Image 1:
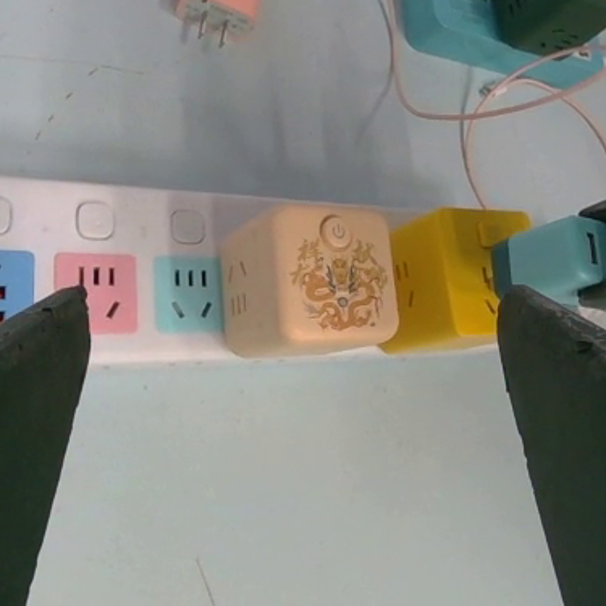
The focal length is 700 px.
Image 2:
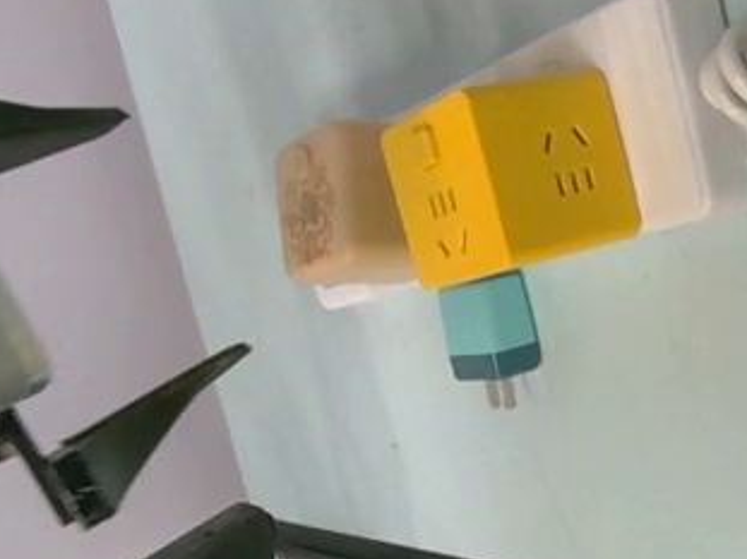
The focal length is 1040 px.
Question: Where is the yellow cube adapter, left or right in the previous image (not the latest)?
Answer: right

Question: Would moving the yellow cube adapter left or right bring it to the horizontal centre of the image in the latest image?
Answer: left

